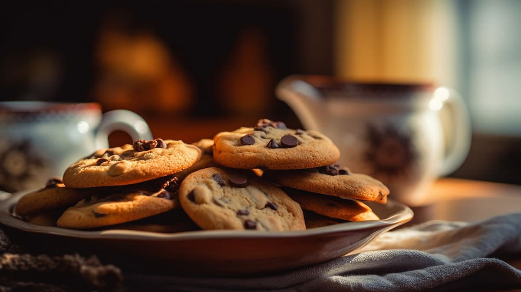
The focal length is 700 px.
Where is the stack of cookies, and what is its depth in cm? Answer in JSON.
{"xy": [207, 187], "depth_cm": 37.0}
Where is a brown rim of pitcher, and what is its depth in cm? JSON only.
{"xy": [361, 85], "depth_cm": 52.2}
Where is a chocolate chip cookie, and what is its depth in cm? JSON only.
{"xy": [131, 164], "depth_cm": 37.2}
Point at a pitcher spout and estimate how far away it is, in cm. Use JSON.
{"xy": [302, 101], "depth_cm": 53.2}
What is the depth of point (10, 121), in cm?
49.8
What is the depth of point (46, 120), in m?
0.50
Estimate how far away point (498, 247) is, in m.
0.40
